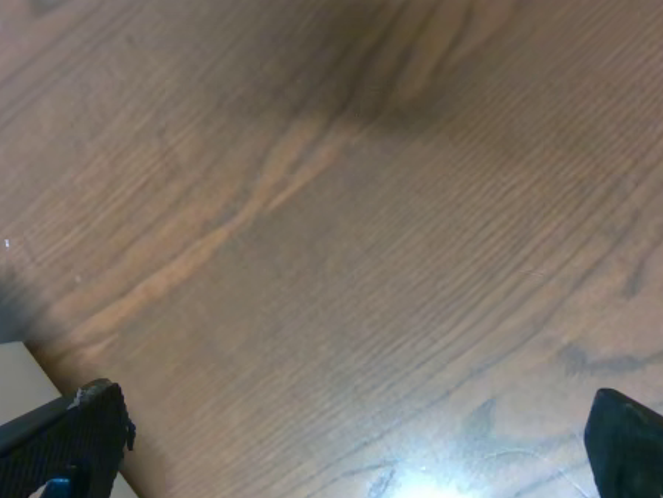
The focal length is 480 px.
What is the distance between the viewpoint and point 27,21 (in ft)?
1.284

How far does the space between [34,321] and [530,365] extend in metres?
0.356

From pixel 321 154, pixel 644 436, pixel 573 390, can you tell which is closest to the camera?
pixel 644 436

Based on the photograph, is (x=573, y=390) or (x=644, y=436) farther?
(x=573, y=390)

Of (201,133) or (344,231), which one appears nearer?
(344,231)

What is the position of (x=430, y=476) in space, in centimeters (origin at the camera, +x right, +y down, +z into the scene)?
(6.1, 14.0, 29.2)

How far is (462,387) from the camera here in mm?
291

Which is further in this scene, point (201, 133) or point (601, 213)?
point (201, 133)

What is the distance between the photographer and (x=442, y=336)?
0.296m

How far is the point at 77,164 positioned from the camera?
0.370m

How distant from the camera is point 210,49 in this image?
1.145ft

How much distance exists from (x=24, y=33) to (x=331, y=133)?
10.77 inches

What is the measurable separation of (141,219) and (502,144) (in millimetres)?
256

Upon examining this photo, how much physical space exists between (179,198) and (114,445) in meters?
0.273

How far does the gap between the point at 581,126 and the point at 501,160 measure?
5.1cm

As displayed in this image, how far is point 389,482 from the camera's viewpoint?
0.298 metres

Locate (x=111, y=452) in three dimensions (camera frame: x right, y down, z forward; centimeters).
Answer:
(-4.2, 3.9, 9.2)

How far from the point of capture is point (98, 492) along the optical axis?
88 mm

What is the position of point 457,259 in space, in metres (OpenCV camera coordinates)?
(0.079, 0.006, 0.297)

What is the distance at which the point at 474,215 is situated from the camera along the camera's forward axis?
0.296m

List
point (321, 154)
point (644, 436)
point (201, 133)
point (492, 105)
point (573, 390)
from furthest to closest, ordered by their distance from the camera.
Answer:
point (201, 133)
point (321, 154)
point (492, 105)
point (573, 390)
point (644, 436)

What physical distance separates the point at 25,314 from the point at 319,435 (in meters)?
0.244

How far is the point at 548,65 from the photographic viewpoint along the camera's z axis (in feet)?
0.954
